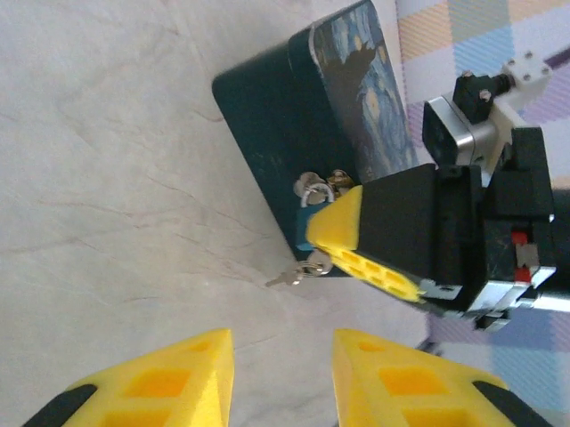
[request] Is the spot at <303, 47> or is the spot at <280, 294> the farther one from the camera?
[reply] the spot at <280, 294>
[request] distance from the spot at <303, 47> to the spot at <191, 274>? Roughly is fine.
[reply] 13 cm
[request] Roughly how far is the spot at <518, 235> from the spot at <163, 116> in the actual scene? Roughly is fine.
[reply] 17 cm
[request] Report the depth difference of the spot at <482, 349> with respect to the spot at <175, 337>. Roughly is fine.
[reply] 40 cm
